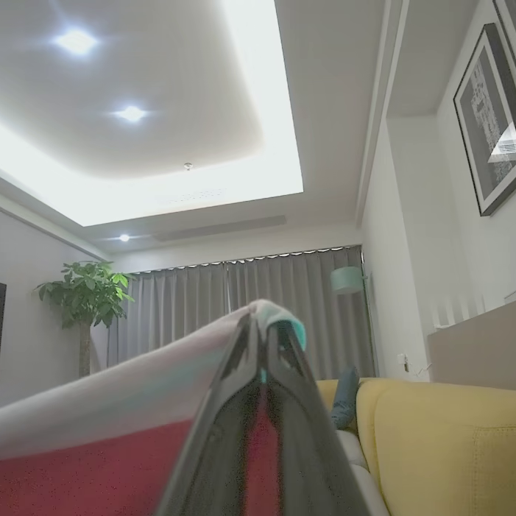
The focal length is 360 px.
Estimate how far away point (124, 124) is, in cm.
250.0
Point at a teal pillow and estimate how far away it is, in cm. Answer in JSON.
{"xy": [347, 389], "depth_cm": 246.7}
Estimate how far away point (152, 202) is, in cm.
351.7
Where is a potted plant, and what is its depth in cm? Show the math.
Location: (88, 295)
Endpoints: (62, 326), (125, 293)
Apparent span = √((125 - 62)² + (326 - 293)²) = 71 px
True span ≈ 66.5 cm
Depth = focal length × true span / apparent span = 360 × 66.5 / 71 = 337.2 cm
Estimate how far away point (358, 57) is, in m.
2.01
